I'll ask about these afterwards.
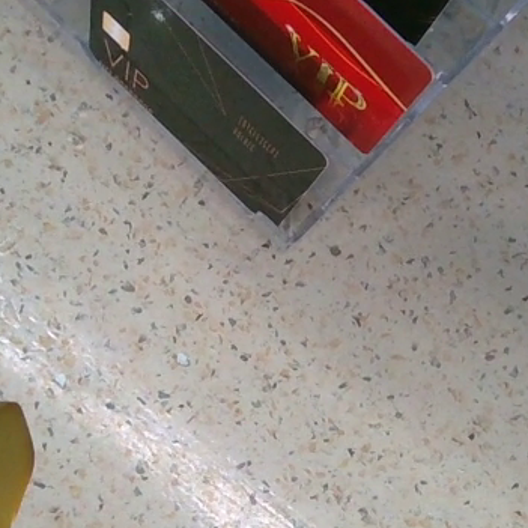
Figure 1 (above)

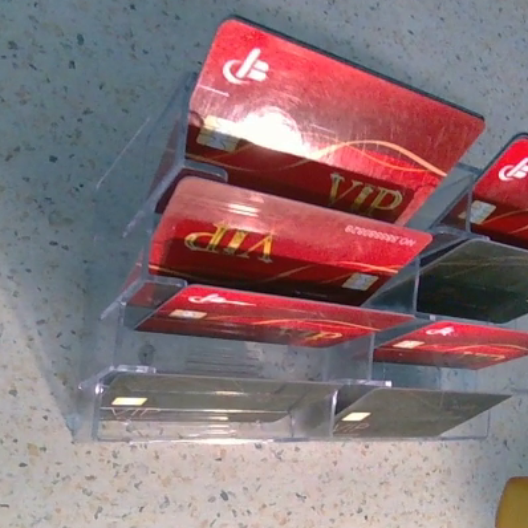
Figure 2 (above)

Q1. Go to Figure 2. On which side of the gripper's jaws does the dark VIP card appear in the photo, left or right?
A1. right

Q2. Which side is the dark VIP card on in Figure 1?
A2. left

